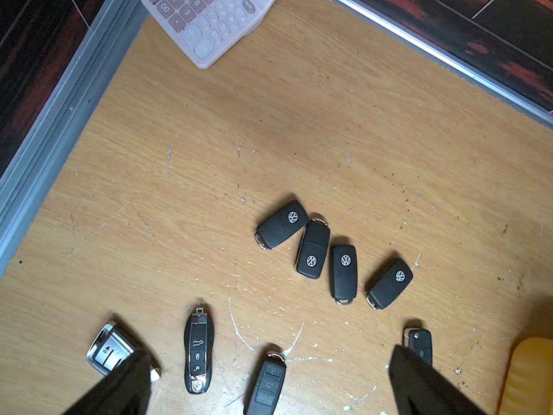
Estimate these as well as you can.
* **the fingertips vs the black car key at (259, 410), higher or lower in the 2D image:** higher
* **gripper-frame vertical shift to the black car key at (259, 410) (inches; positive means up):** -8
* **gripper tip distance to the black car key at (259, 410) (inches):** 9
